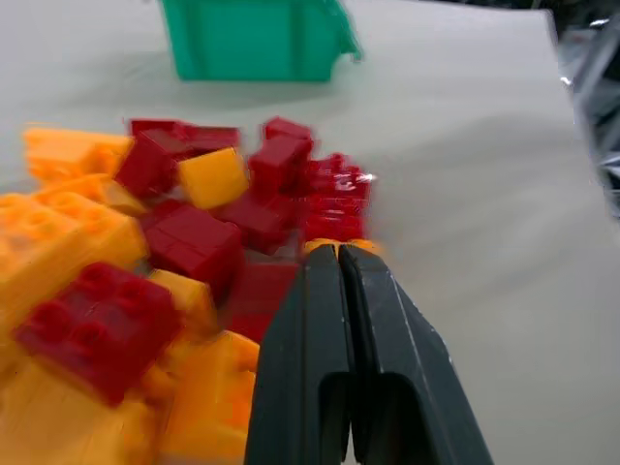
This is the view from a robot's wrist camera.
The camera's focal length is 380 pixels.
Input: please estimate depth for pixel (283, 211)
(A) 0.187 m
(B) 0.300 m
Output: (A)
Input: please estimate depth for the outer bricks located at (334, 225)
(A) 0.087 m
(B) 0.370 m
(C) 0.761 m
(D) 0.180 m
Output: (D)
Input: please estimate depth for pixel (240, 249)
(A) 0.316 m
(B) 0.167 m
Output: (B)
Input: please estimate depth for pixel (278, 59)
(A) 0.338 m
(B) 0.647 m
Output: (A)
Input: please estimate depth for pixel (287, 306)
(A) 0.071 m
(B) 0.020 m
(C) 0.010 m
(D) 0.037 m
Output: (A)
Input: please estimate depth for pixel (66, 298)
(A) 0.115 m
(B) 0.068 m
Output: (A)
